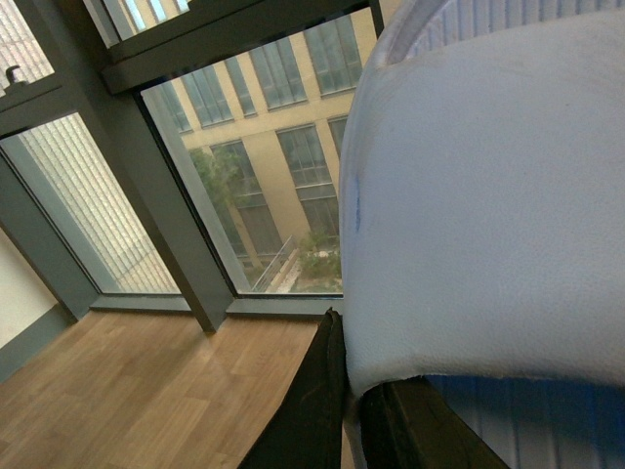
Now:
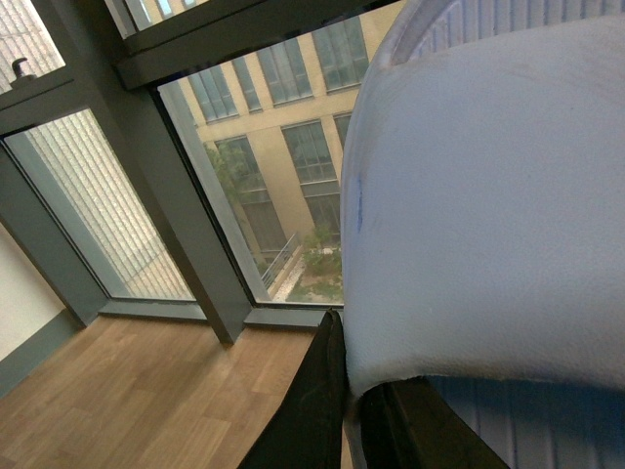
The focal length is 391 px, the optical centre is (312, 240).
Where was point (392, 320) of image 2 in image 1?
moved
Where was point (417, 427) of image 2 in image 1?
on the gripper
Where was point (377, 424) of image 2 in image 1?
on the gripper
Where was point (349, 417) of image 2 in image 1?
on the gripper
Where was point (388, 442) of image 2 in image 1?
on the gripper
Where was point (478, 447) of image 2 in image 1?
on the gripper
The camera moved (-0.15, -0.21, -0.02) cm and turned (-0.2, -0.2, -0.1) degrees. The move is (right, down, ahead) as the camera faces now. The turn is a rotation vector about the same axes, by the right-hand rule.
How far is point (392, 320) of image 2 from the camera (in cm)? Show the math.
Same point in image 1: it moved, so can't triangulate
Depth ≈ 7.4 cm
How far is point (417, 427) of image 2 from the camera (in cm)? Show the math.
Same point in image 1: it moves with the camera, so can't triangulate
Depth ≈ 6.2 cm
